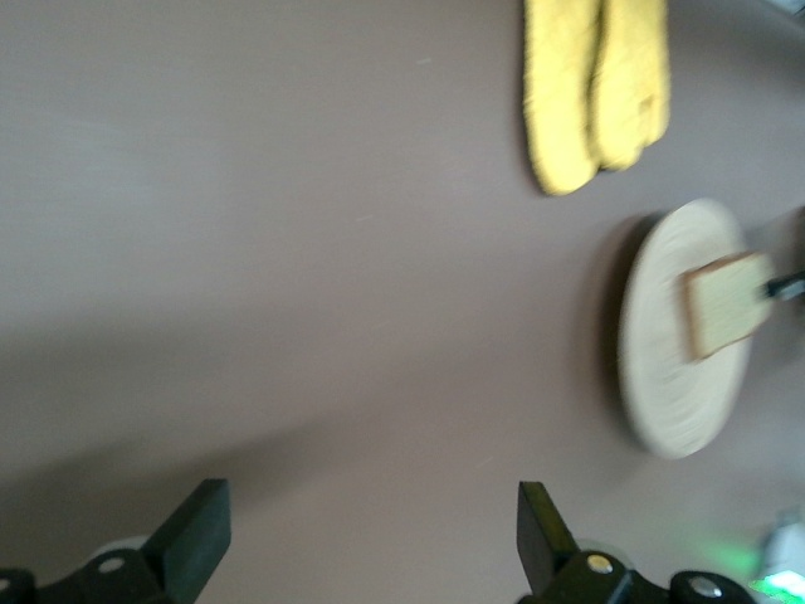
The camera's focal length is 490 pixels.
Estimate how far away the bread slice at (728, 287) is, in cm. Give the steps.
Actual size ≈ 10.9 cm
Endpoints: (725, 258), (735, 342)
Size in the image = √((735 - 725)² + (342 - 258)²) = 85 px
Distance = focal length · actual size / size in the image = 490 · 10.9 / 85 = 62.8 cm
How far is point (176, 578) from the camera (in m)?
0.117
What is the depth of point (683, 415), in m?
0.593
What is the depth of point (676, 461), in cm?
64.5
